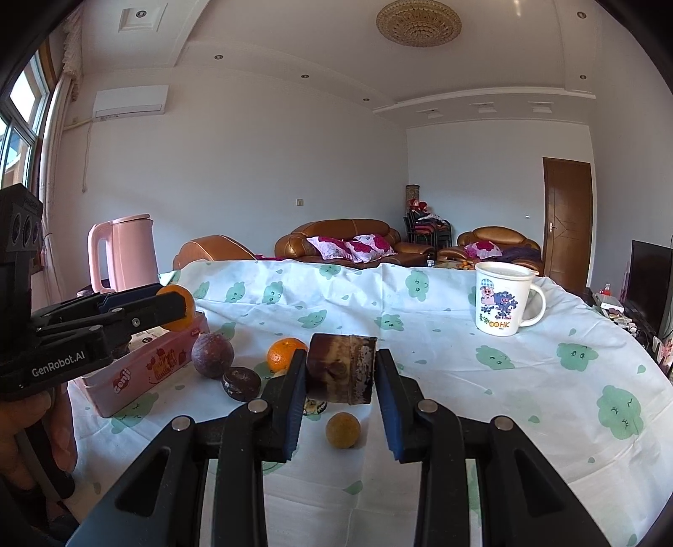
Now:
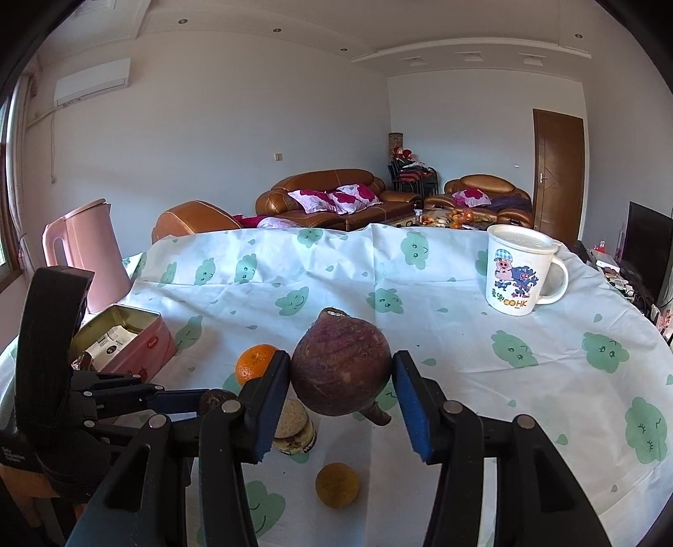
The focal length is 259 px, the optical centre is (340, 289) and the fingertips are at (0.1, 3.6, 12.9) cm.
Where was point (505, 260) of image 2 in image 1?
[488, 288]
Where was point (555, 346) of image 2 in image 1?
[533, 356]
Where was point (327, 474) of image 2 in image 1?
[336, 419]
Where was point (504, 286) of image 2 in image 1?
[489, 310]
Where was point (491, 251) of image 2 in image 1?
[478, 282]
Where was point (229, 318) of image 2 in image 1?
[258, 327]
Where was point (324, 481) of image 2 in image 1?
[332, 427]
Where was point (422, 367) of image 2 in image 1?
[411, 366]
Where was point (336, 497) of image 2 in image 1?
[341, 438]
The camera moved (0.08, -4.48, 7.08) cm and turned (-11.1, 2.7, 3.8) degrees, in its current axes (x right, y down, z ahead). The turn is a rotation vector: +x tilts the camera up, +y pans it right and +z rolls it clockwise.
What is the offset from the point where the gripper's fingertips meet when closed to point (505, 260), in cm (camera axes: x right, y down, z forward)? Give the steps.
Match in image 1: (488, 288)
Lens distortion: too large to triangulate
Depth by eye ≈ 25.3 cm
Right of the camera ≈ 19.1 cm
Down from the camera ≈ -3.4 cm
Offset = (right, down, depth) − fingertips = (19.1, -3.4, 25.3) − (0.1, 3.6, 12.9) = (19.0, -7.0, 12.4) cm
Between the fingers? no
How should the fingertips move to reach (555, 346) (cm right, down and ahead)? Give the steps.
Match in image 1: (533, 356)
Lens distortion: significant, but it mostly cancels in the depth
With the camera's turn undone = (533, 356) rotated by (11.1, -2.7, -3.8) degrees = (512, 291)
Shift in y = 291 − 346 = -55 px
Pixels from centre = 291 − 289 = 2 px
Depth = (focal length × move down − pixels from centre × move ahead) / shift = (259 × (-4.48) − 2 × 7.08) / (-55) = (-1160.32 − 14.16) / (-55) = -1174.48 / (-55) = 21.4 cm
Right of the camera ≈ 24.8 cm
Down from the camera ≈ 6.5 cm
Offset = (right, down, depth) − fingertips = (24.8, 6.5, 21.4) − (0.1, 3.6, 12.9) = (24.7, 2.9, 8.5) cm
Between the fingers? no
